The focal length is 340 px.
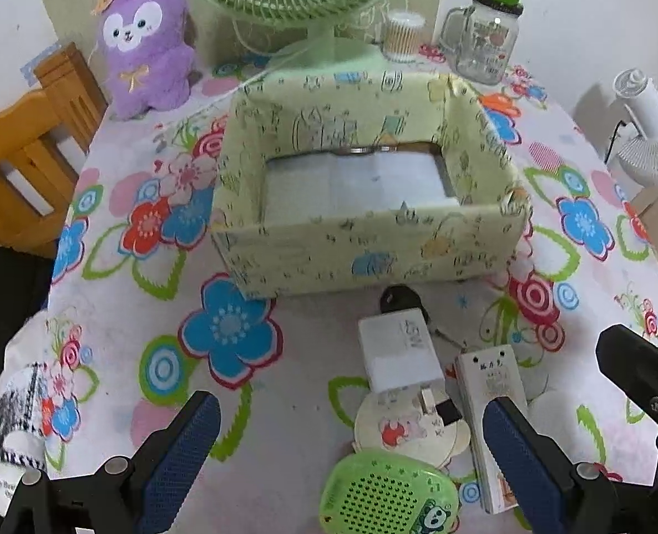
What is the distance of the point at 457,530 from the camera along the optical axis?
176mm

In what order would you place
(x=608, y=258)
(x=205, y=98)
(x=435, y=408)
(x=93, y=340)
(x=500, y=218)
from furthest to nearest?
(x=205, y=98) > (x=608, y=258) > (x=93, y=340) > (x=435, y=408) > (x=500, y=218)

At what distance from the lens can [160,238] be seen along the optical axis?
0.302 metres

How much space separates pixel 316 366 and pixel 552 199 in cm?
30.4

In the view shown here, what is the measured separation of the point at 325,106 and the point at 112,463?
0.284 meters

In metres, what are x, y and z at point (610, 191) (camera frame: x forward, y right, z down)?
(0.325, 0.362, -0.111)

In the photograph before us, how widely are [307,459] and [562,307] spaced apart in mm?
253

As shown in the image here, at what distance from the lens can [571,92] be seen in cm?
58.5

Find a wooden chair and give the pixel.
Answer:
(2, 179)

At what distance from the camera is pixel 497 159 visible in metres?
0.213

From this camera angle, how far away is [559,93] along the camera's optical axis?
592 millimetres

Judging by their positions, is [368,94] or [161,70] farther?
[161,70]

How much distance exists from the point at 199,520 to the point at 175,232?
0.253 metres

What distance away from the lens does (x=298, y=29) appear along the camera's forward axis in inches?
17.34

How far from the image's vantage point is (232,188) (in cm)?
20.7

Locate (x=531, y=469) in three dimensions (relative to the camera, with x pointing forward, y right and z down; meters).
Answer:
(0.065, 0.053, 0.052)

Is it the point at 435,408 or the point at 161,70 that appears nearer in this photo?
the point at 435,408

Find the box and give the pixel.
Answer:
[346, 252]

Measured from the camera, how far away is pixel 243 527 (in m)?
0.185
